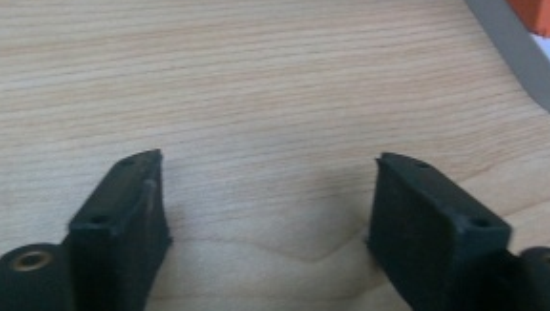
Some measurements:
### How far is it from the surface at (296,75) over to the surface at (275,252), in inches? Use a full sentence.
The 3D distance between the surface at (296,75) and the surface at (275,252) comes to 2 inches.

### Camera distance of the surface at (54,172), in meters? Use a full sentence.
The surface at (54,172) has a depth from the camera of 0.11 meters.

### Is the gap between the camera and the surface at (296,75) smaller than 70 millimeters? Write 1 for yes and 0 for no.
0

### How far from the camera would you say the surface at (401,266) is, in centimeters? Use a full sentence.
The surface at (401,266) lies at roughly 8 centimeters from the camera.

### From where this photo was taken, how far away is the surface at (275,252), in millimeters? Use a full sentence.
Along the camera's viewing axis, the surface at (275,252) is 105 millimeters out.

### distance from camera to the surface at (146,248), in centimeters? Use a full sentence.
The surface at (146,248) has a depth from the camera of 8 centimeters.

